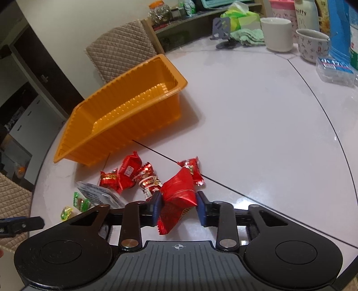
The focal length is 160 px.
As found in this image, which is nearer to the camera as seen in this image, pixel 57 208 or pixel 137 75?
pixel 57 208

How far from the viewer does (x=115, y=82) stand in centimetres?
36.8

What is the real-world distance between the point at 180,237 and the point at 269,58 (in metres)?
0.41

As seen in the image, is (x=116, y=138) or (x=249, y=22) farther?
(x=249, y=22)

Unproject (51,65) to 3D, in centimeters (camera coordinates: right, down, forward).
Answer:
(-222.2, -155.5, 195.0)

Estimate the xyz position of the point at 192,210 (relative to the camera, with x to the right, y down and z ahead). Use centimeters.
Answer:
(1.5, 6.4, 18.3)

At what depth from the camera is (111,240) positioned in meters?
0.18

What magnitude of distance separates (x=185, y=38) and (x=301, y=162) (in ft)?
4.71

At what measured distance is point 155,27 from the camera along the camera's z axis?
35.64 inches

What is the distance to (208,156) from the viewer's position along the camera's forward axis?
219 mm

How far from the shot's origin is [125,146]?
29.7 cm

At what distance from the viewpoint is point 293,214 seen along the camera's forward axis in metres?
0.14

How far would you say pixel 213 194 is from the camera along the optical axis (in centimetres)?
18.6

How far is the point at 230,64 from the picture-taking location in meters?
0.34

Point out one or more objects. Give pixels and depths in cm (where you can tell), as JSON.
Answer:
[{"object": "phone stand", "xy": [222, 29], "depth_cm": 37.3}, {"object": "white mug", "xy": [278, 34], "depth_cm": 26.7}, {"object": "blue box", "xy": [339, 29]}, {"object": "red snack packet", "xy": [179, 193], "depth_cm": 13.1}, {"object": "patterned cup", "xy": [312, 44]}, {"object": "empty orange tray", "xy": [74, 125], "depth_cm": 33.9}]

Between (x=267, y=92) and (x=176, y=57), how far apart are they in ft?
1.18

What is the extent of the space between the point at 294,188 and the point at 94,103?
0.46 m

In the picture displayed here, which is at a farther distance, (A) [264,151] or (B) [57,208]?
(B) [57,208]
